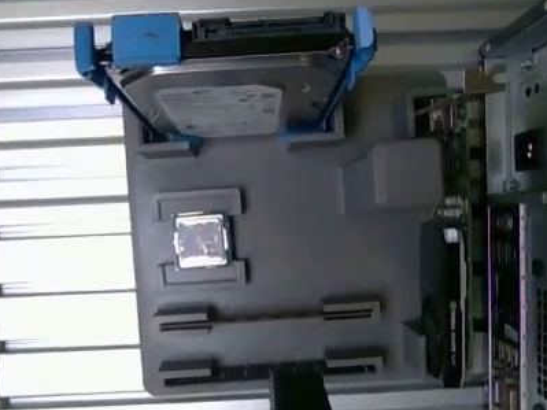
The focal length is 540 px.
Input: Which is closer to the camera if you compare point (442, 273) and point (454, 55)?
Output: Point (442, 273).
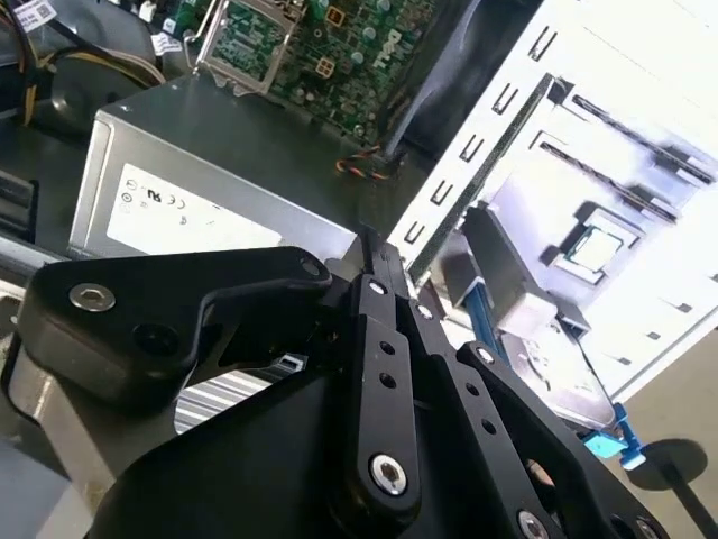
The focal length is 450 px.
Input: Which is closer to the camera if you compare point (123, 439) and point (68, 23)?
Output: Point (123, 439).
